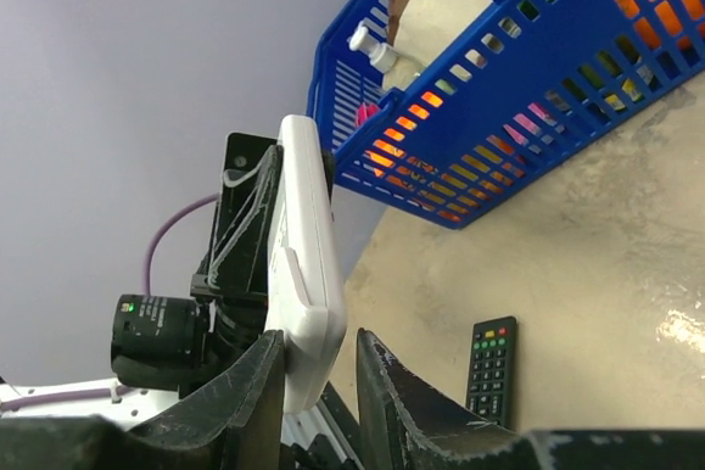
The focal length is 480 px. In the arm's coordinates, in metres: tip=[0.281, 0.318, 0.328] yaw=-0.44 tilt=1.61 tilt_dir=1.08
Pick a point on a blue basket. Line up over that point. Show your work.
Blue basket: pixel (560, 61)
Going straight down, the gripper lands at: (333, 345)
Gap right in the image ~ 0.084 m
Gap up in the image ~ 0.308 m
Image right, in the arm's axes = (cos(yaw), sin(yaw)) = (cos(-0.44), sin(-0.44)) = (0.905, -0.426)
Image up, in the arm's axes = (-sin(yaw), cos(yaw)) = (0.426, 0.905)
Move = gap right * image right + gap up * image up = 0.084 * (0.905, -0.426) + 0.308 * (0.426, 0.905) = (0.207, 0.243) m
Target = tip + move = (0.281, 0.318) + (0.207, 0.243) = (0.488, 0.561) m
Distance to move = sqrt(0.207**2 + 0.243**2) = 0.319 m
Lined up before the move (within 0.02 m)? 0.319 >= 0.02, so no
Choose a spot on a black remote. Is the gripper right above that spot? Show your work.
Black remote: pixel (494, 336)
Going straight down, the gripper lands at: (333, 345)
Gap right in the image ~ -0.106 m, ignoring height (the point only appears right of the landing spot because of the viewpoint)
Gap up in the image ~ 0.191 m
Image right, in the arm's axes = (cos(yaw), sin(yaw)) = (cos(-0.44), sin(-0.44)) = (0.905, -0.426)
Image up, in the arm's axes = (-sin(yaw), cos(yaw)) = (0.426, 0.905)
Move = gap right * image right + gap up * image up = -0.106 * (0.905, -0.426) + 0.191 * (0.426, 0.905) = (-0.015, 0.218) m
Target = tip + move = (0.281, 0.318) + (-0.015, 0.218) = (0.266, 0.536) m
Distance to move = sqrt((-0.015)**2 + 0.218**2) = 0.219 m
Lined up (within 0.02 m)? 0.219 >= 0.02, so no
